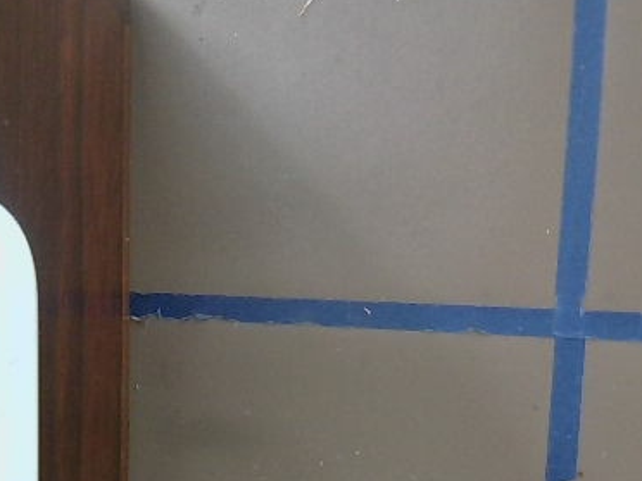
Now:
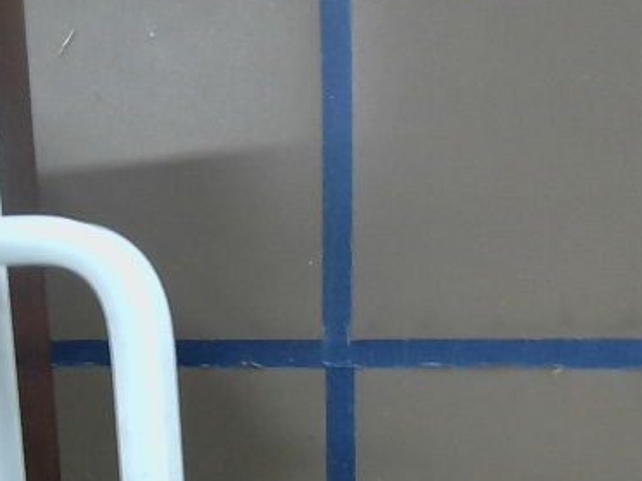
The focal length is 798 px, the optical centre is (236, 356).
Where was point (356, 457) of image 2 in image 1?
[580, 429]
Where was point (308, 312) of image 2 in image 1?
[541, 282]
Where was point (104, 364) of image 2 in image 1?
[322, 325]
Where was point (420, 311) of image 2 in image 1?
out of view
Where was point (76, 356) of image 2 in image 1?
[295, 314]
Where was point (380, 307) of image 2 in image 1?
[618, 280]
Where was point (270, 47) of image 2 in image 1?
[520, 15]
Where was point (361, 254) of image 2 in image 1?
[601, 225]
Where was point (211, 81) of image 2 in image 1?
[456, 47]
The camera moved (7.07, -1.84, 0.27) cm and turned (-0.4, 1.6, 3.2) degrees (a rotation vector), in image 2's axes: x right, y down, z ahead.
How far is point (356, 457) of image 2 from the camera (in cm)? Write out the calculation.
Same point in image 1: (580, 429)
Lens distortion: small
Corrected for the turn = (580, 429) rotated by (0.4, -1.6, -3.2) degrees = (557, 404)
Shift in x = 557 - 356 = 201 px
Pixels from centre = 557 - 236 = 321 px
Depth = (focal length × move right - pixels from centre × move ahead) / shift = (798 × 7.07 - 321 × 0.27) / 201 = (5641.86 - 86.67) / 201 = 5555.19 / 201 = 27.6 cm
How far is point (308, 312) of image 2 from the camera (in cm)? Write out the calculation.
Same point in image 1: (541, 282)
Lens distortion: small
Corrected for the turn = (541, 282) rotated by (0.4, -1.6, -3.2) degrees = (511, 261)
Shift in x = 511 - 308 = 203 px
Pixels from centre = 511 - 236 = 275 px
Depth = (focal length × move right - pixels from centre × move ahead) / shift = (798 × 7.07 - 275 × 0.27) / 203 = (5641.86 - 74.25) / 203 = 5567.61 / 203 = 27.4 cm
